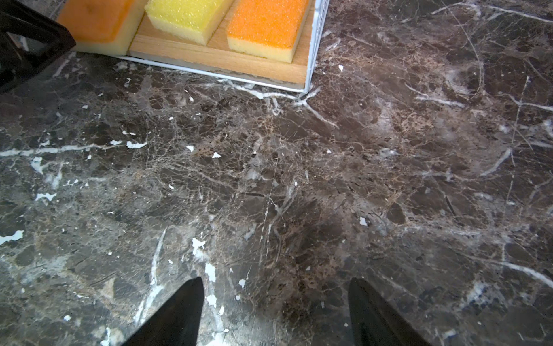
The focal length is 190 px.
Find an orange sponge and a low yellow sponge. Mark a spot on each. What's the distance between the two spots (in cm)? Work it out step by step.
Orange sponge: pixel (263, 31), depth ≈ 19.3 cm
Low yellow sponge: pixel (191, 19), depth ≈ 20.1 cm
Offset in the image plane ≈ 7.8 cm
Depth offset = 20.1 - 19.3 = 0.8 cm
Distance = √(offset in the image plane² + depth offset²) = √(7.8² + 0.8²) = 7.8 cm
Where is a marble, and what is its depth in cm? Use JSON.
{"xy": [412, 149], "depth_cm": 18.9}
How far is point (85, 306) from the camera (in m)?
0.162
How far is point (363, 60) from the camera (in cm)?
21.9
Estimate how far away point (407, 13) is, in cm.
23.5
